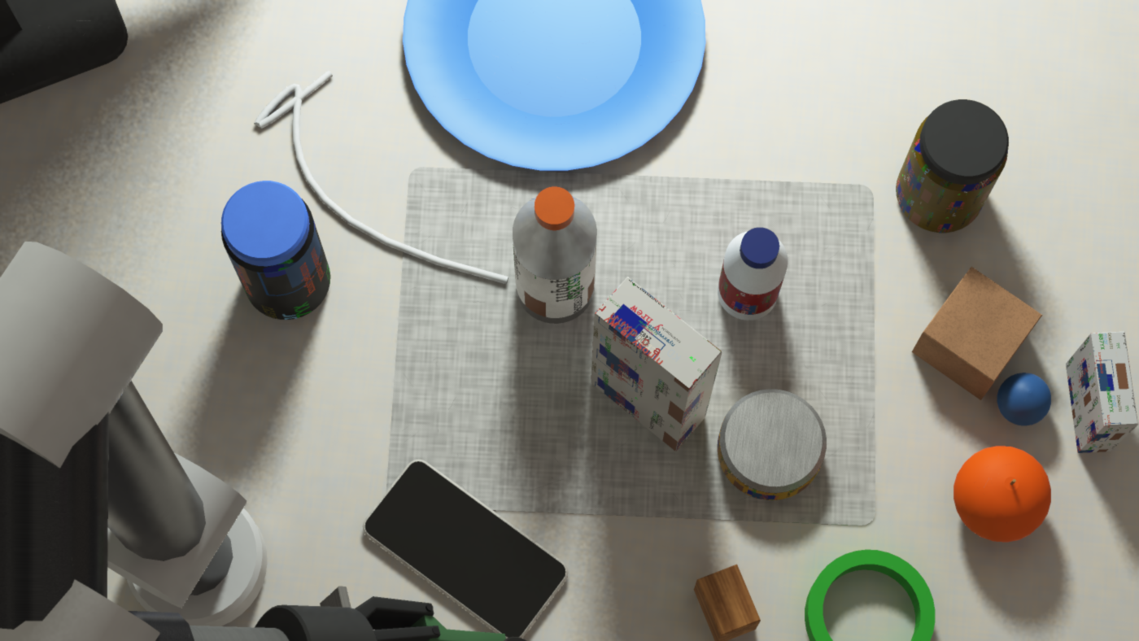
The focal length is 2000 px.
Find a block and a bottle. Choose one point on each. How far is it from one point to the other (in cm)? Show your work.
Block: pixel (726, 603), depth ~ 153.5 cm
Bottle: pixel (555, 256), depth ~ 151.8 cm
Offset in the image plane ~ 29.7 cm
Depth offset = 153.5 - 151.8 = 1.7 cm
Straight-line distance = sqrt(offset in the image plane**2 + depth offset**2) = sqrt(29.7**2 + 1.7**2) = 29.7 cm
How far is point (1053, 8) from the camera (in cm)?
174.3
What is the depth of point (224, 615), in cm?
154.4
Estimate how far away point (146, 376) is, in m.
1.64
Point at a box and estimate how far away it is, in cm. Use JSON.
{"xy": [652, 364], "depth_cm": 145.9}
